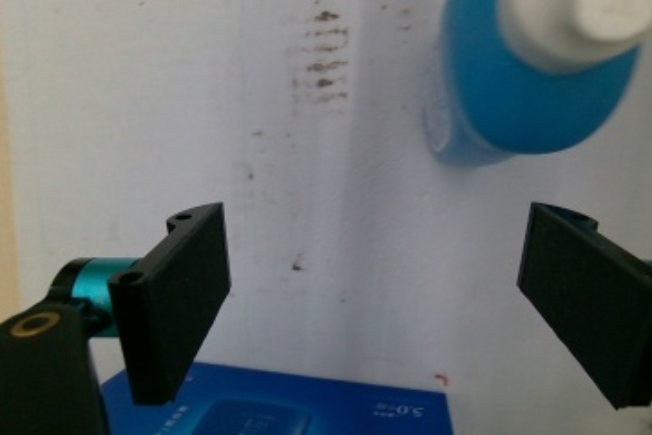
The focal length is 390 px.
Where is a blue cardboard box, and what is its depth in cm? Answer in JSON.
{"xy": [234, 401], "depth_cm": 27.0}
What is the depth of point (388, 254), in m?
0.287
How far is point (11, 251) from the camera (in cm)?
35.1
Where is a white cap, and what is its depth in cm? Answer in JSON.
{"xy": [562, 33], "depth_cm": 8.2}
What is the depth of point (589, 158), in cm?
26.0
